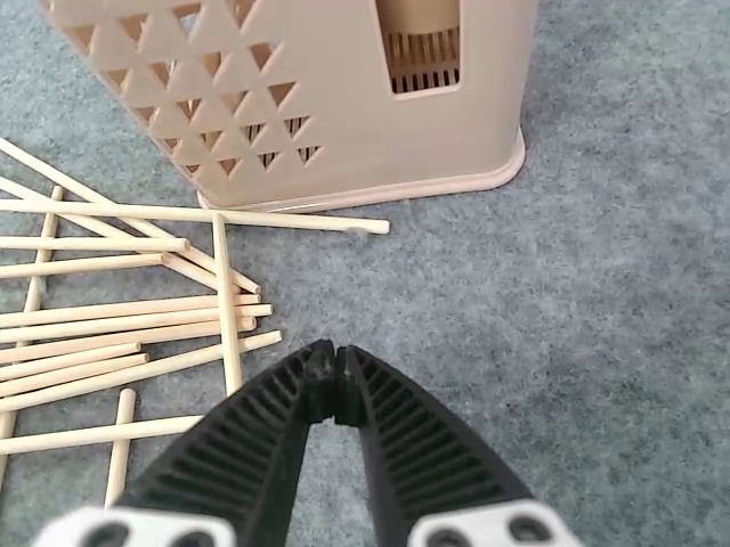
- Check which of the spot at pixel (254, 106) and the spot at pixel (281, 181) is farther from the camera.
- the spot at pixel (281, 181)
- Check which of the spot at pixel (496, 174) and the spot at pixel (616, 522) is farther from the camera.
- the spot at pixel (496, 174)
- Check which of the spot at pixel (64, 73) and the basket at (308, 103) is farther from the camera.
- the spot at pixel (64, 73)
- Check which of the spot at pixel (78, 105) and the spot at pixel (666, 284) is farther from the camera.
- the spot at pixel (78, 105)
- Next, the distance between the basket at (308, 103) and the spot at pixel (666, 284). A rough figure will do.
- approximately 6 inches
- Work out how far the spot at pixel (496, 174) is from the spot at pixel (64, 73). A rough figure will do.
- approximately 10 inches
